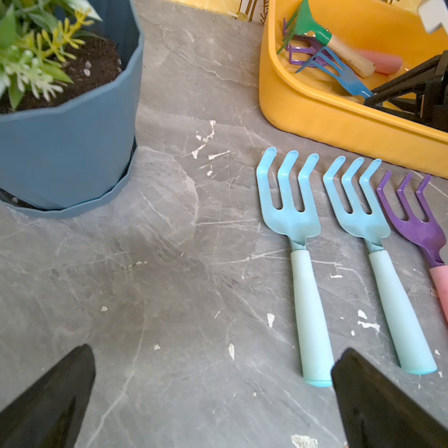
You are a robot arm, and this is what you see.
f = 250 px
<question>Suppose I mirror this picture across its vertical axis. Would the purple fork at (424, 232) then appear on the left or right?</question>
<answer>Left</answer>
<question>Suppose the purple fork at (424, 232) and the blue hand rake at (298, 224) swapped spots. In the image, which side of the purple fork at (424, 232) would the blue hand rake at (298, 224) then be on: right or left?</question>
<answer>Right</answer>
